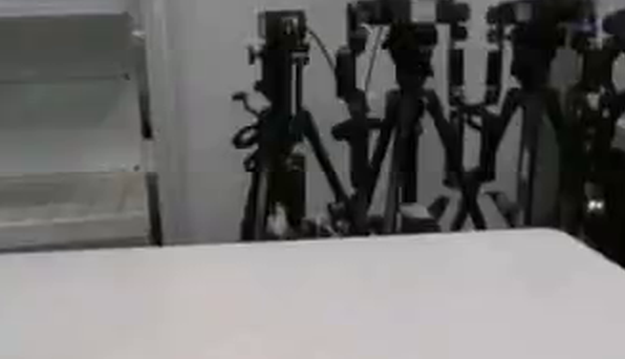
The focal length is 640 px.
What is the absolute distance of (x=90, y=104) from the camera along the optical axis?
4.549ft

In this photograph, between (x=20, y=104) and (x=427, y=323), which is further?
(x=20, y=104)

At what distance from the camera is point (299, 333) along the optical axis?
0.501 meters

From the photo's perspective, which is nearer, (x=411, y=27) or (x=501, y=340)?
(x=501, y=340)

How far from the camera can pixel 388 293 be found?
0.576 metres

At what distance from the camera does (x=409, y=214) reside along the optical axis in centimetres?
133.5

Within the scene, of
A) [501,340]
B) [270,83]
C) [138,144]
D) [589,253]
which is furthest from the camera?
[138,144]

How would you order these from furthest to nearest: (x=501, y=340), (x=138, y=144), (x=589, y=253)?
(x=138, y=144) → (x=589, y=253) → (x=501, y=340)

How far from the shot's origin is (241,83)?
5.281 feet

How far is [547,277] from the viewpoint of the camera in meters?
0.607

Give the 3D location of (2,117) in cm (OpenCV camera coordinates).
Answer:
(-66.0, -13.0, 135.9)

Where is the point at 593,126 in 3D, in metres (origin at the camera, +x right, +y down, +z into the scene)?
(0.598, -0.109, 1.378)

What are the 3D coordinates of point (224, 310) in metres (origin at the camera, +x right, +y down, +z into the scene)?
(-0.077, 0.114, 0.543)

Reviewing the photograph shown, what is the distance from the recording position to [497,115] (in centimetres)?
143.7

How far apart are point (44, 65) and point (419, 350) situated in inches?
45.52

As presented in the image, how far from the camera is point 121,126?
1406 millimetres

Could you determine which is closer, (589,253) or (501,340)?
(501,340)

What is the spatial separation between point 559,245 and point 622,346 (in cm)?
22.8

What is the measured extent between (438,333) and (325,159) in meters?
0.812

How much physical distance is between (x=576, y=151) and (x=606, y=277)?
2.672ft

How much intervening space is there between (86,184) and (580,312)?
3.550 ft

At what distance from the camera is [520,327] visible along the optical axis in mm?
504

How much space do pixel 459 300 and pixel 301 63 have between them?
24.91 inches
